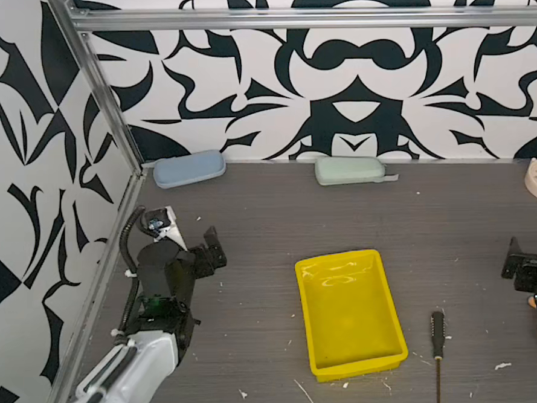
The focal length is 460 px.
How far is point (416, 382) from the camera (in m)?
0.87
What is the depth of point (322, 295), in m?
0.98
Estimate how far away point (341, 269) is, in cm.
102.4
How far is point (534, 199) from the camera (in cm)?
116.3
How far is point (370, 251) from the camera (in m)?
0.98
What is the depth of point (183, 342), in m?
0.65
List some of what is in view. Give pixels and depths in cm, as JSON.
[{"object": "black handled screwdriver", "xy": [437, 323], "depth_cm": 92.3}, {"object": "green eyeglass case", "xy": [328, 171], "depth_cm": 117.1}, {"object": "yellow plastic bin", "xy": [351, 326], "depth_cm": 93.0}]
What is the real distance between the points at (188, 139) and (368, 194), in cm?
50.2
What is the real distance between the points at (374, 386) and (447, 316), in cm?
21.3
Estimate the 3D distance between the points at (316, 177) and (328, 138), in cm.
12.5
